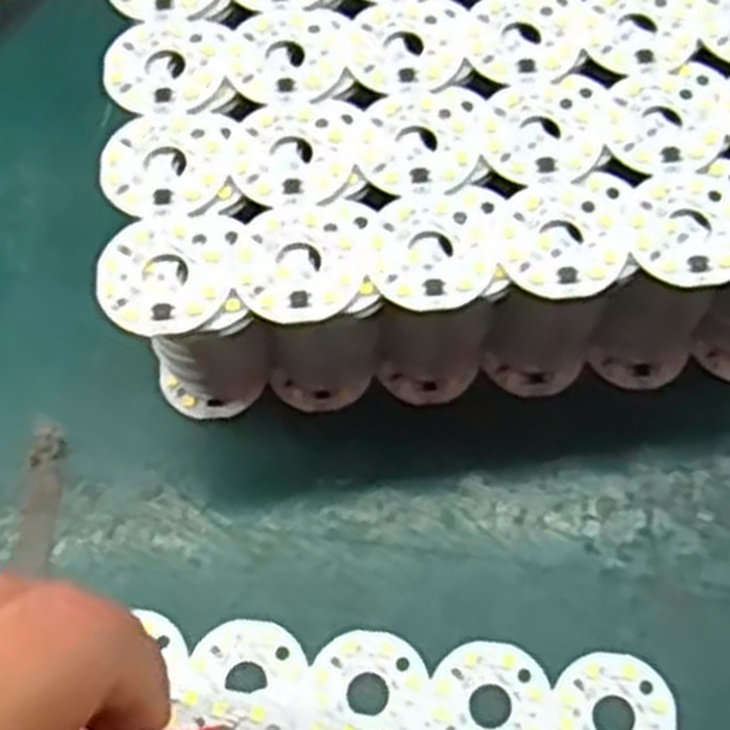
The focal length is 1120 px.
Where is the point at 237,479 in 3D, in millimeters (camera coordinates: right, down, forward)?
(-35, 31, 317)

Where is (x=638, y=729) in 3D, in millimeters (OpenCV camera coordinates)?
(68, 90, 283)

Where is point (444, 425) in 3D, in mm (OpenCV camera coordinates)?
(23, 17, 321)

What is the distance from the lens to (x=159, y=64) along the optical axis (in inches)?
11.28

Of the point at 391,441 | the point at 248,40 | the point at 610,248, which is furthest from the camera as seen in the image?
the point at 391,441

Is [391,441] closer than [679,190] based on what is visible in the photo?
No

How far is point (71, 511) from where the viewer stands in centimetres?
31.2

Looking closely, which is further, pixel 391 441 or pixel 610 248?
pixel 391 441

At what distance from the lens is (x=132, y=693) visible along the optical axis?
0.217 metres

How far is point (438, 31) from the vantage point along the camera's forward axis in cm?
28.8

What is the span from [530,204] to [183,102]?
0.299ft

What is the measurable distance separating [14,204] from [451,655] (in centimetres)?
19.0

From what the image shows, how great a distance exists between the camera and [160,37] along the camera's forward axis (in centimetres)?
29.0

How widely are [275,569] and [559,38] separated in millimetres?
159

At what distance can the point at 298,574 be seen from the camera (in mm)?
304

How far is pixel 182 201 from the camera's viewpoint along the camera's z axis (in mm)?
268

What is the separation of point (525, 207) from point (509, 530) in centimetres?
9.2

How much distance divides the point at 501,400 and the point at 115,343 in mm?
114

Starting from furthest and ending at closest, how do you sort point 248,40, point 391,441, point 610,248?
point 391,441 > point 248,40 > point 610,248

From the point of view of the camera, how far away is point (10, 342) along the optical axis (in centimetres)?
33.4

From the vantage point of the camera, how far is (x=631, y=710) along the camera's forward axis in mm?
285

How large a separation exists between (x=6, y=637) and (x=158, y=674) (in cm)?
3.6

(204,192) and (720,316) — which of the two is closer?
(204,192)
